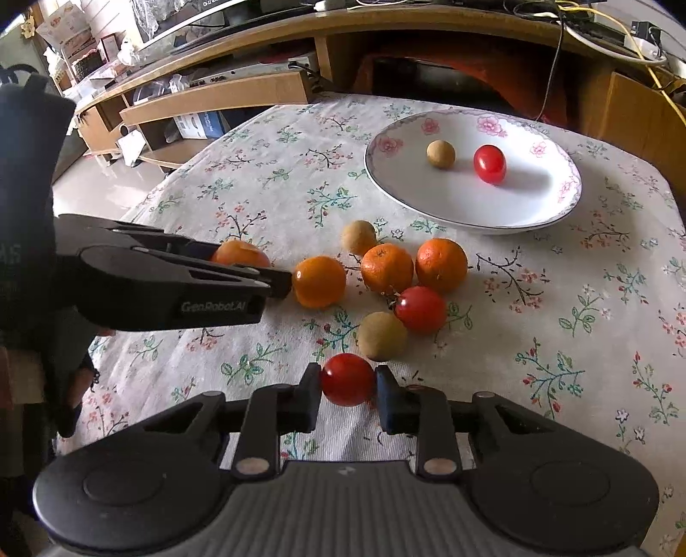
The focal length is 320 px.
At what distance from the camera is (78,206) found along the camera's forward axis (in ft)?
4.373

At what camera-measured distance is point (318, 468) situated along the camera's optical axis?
5.7 centimetres

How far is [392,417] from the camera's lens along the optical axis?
0.315ft

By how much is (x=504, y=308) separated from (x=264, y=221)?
7.98 inches

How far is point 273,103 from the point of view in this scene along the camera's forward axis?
442 mm

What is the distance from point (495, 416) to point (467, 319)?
117 mm

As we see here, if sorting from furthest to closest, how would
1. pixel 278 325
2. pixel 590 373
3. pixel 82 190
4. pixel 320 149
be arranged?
1. pixel 82 190
2. pixel 320 149
3. pixel 278 325
4. pixel 590 373

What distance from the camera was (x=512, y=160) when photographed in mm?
254

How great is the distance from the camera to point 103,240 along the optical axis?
0.387 feet

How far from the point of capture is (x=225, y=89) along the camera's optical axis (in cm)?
45.4

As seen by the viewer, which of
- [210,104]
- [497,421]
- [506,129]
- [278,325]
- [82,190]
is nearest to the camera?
[497,421]

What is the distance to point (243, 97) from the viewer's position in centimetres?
45.6

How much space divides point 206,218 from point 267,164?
0.303 ft

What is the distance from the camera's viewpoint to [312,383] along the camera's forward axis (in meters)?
0.117

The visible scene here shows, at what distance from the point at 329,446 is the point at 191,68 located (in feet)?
2.471

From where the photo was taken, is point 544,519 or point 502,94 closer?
point 544,519

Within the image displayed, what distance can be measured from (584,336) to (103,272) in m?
0.244

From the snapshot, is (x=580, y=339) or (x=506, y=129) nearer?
(x=580, y=339)

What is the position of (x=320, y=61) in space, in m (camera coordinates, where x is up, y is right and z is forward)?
(0.369, -0.041, 0.397)

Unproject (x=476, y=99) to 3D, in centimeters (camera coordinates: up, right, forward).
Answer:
(30.7, 20.1, 39.4)

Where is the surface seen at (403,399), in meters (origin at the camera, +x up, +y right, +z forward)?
(-0.034, 0.019, 0.101)

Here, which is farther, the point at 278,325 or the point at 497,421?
the point at 278,325

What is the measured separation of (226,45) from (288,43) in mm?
143
